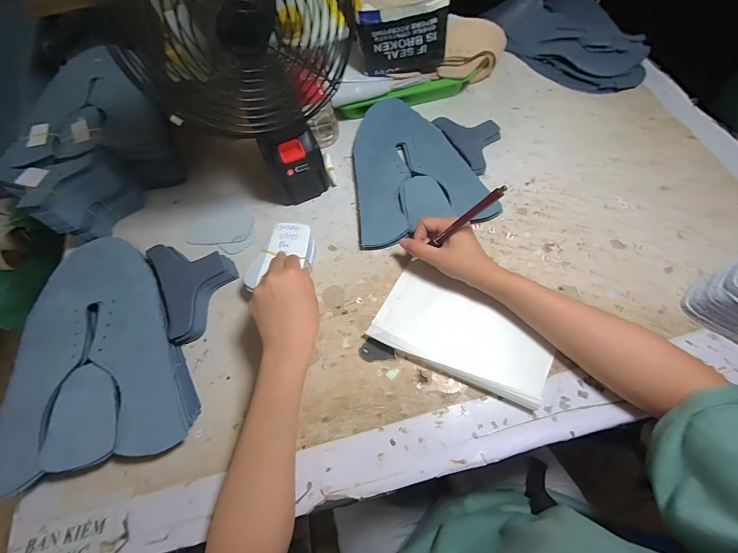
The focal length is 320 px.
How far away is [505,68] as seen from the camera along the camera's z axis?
1.903ft

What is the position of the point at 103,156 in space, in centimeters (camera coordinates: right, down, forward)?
(-36.2, -16.4, 43.4)

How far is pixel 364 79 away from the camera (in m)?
0.522

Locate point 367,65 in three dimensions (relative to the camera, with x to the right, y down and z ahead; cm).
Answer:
(-0.2, -33.8, 50.9)

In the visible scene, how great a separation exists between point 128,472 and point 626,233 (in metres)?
0.669

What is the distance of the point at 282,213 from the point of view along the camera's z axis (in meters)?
0.485

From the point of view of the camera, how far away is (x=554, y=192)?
461 mm

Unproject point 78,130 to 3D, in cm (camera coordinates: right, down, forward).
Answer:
(-40.4, -20.2, 44.2)

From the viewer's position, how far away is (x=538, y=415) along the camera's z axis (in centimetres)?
34.4

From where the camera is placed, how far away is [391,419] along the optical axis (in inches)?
13.91

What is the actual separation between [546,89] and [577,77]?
0.051 metres

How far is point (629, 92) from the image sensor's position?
1.737 feet

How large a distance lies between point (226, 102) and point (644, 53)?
65.0cm

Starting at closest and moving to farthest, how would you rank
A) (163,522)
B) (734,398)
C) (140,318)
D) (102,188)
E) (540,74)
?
(734,398) → (163,522) → (140,318) → (102,188) → (540,74)

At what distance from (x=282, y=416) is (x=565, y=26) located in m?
0.761

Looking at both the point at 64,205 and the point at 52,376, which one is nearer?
the point at 52,376

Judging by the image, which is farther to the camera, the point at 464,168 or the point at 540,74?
the point at 540,74

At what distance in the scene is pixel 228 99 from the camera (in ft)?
0.994

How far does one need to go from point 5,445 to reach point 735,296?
30.04 inches

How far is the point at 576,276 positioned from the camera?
40.4 centimetres

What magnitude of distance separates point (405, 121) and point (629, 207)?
351 millimetres

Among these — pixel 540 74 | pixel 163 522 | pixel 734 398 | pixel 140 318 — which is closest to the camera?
pixel 734 398
